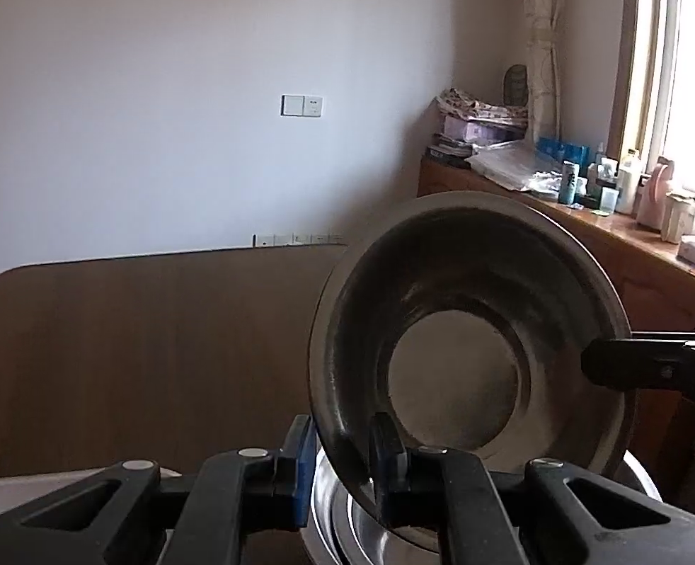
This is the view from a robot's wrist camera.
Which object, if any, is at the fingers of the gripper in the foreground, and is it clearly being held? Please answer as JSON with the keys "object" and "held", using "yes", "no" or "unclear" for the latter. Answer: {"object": "metal bowl", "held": "unclear"}
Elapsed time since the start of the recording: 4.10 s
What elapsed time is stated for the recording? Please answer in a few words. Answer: 4.10 s
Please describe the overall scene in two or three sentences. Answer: The photo shows an indoor room with a pale wall, a large brown panel and a window at the right. A shiny metal bowl is tilted upright above other metal bowls, with black gripper fingers in the foreground. Bottles, plastic bags and other assorted items are gathered on a wooden ledge beside the window.
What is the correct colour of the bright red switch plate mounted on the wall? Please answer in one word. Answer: White
Tell me if point <553, 93> is nearer to the camera than 4.3 m. Return a boolean. Answer: true
How far off is the point at <117, 353> from whoever took this picture? Report lengths in m. Digits only. Answer: 0.39
